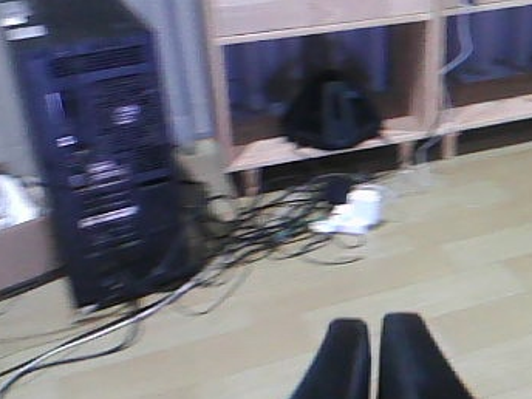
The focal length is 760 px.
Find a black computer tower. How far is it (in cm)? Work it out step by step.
Pixel: (81, 48)
Edges: (36, 151), (164, 117)
Size in the image = √((164 - 36)² + (151 - 117)²) = 132 px
True size ≈ 24.2 cm
Depth = focal length · true size / size in the image = 760 · 24.2 / 132 = 139.3 cm
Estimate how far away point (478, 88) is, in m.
2.40
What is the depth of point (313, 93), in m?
2.06
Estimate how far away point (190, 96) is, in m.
2.27
